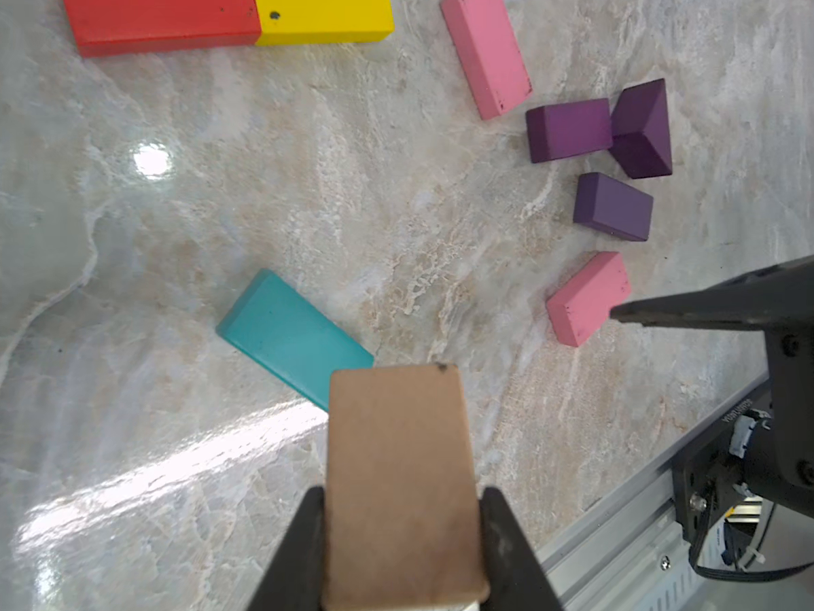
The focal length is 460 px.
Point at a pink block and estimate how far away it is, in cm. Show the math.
Position in the image: (476, 14)
Edges: (460, 58), (515, 38)
Apparent size = sqrt((515 - 460)**2 + (58 - 38)**2) = 59 px
Physical size ~ 3.1 cm
Depth = focal length * physical size / apparent size = 460 * 3.1 / 59 = 24.2 cm
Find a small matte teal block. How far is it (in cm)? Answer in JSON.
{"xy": [272, 323], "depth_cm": 17.8}
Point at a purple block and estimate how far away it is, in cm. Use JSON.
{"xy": [567, 128], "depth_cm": 26.3}
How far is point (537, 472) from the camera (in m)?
0.279
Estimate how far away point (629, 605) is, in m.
0.329
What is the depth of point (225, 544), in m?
0.186
